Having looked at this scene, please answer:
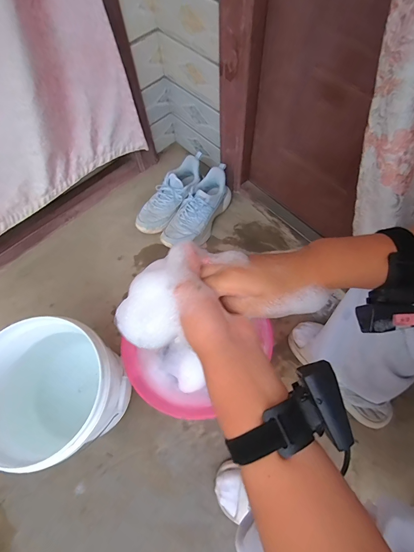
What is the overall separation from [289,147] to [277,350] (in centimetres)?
51.3

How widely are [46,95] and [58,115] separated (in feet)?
0.179

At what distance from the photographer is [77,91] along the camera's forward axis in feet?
2.399

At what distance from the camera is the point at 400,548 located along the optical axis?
0.263m

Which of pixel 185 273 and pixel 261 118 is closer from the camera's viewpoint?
pixel 185 273

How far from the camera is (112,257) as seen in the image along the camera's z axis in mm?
910

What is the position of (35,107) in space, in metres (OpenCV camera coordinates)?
(-0.394, -0.388, 0.691)

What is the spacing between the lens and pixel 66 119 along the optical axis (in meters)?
0.763

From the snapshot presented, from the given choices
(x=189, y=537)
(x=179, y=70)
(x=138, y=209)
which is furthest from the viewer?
(x=138, y=209)

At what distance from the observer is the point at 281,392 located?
261 millimetres

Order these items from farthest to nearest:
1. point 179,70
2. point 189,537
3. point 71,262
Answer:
point 71,262, point 179,70, point 189,537

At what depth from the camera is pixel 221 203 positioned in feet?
3.082

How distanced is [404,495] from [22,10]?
4.051 ft

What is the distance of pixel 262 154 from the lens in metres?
0.829

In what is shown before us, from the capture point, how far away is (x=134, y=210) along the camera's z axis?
3.215 feet

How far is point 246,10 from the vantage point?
0.537m

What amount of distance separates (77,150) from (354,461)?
105.4cm

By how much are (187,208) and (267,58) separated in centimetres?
40.9

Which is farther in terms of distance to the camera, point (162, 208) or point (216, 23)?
point (162, 208)

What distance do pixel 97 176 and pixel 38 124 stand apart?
275mm

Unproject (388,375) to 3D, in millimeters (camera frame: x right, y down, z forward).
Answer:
(323, 176, 534)

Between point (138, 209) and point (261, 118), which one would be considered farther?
point (138, 209)

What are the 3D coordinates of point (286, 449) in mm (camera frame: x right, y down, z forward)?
(60, 133, 230)
